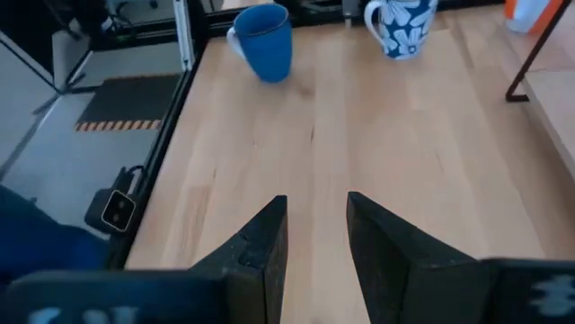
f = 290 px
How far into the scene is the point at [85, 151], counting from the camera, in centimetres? 167.4 cm
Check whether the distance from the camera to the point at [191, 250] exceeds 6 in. yes
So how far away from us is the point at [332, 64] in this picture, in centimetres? 52.2 cm
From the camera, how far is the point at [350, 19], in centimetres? 57.5 cm
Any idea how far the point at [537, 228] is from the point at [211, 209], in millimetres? 376 mm
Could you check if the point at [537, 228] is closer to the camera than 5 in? no
